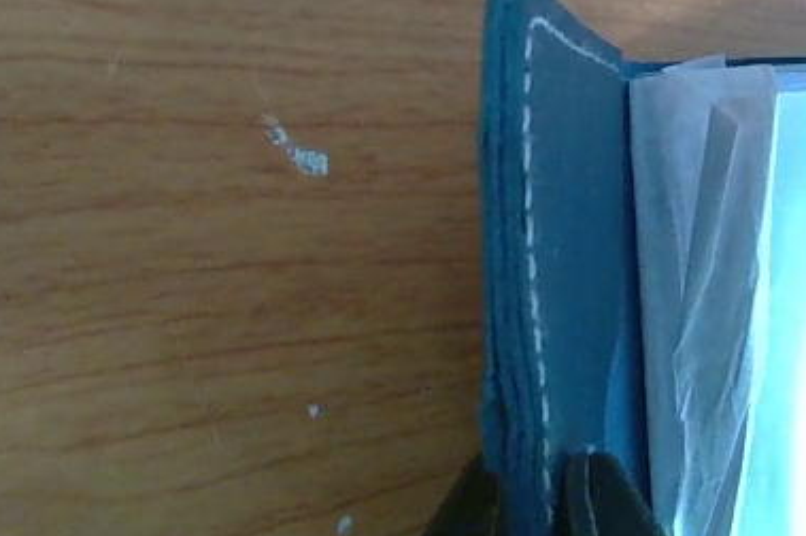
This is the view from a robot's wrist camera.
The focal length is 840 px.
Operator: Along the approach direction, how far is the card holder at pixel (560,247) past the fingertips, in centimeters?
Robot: 0.8 cm.
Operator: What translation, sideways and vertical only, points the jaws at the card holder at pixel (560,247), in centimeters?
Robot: Right: 0.2 cm / up: 2.9 cm.
